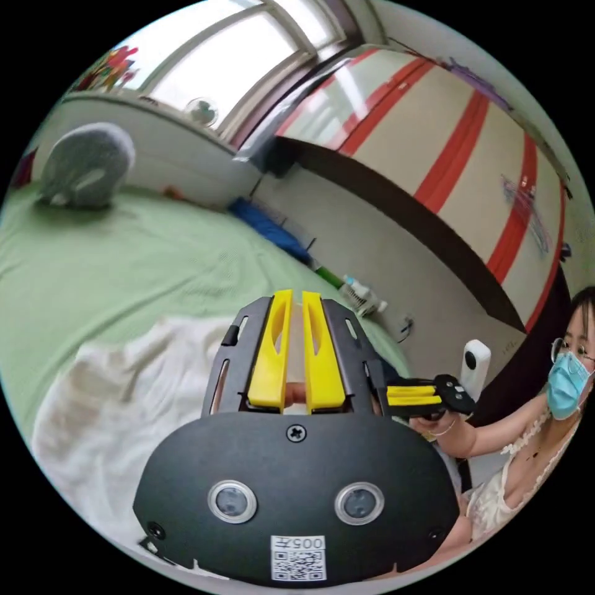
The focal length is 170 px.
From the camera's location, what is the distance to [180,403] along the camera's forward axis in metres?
0.158

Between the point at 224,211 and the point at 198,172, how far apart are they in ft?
1.149

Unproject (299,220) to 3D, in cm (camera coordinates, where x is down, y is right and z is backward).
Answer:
(-60.5, -0.2, -121.0)

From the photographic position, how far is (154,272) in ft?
1.027

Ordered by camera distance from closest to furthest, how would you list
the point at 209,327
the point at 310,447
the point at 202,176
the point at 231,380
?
the point at 310,447
the point at 231,380
the point at 209,327
the point at 202,176

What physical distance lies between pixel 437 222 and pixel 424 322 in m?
0.684

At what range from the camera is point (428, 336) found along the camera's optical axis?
3.268 ft

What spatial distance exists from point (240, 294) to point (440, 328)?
1247 mm

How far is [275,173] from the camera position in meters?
1.005

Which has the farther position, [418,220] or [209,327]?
[418,220]

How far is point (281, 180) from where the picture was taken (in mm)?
1182

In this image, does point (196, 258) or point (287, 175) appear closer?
point (196, 258)

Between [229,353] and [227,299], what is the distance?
0.356 meters

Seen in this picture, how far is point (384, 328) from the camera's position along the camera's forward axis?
113.0 centimetres

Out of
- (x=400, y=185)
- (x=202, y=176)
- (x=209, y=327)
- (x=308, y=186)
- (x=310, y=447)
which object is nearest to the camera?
(x=310, y=447)

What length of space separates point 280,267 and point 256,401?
756mm

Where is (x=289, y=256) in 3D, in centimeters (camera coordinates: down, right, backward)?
(-28.0, -6.2, -103.0)

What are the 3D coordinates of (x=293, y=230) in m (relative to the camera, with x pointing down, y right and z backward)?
(-0.545, -0.049, -1.246)

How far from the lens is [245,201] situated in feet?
3.829

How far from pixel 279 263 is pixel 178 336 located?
0.647m

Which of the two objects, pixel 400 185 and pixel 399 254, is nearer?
pixel 400 185

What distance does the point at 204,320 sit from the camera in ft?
0.996

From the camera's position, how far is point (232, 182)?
3.371 feet
